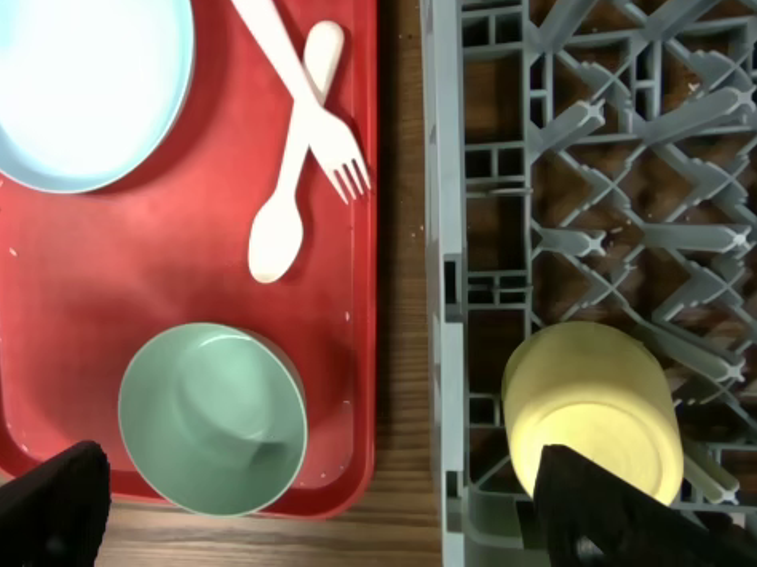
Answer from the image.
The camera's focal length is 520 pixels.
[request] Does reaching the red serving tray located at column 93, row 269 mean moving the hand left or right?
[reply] Left.
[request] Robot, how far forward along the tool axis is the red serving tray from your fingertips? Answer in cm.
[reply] 25.8 cm.
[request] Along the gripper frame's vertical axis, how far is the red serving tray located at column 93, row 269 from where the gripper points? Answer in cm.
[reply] Down: 7.3 cm.
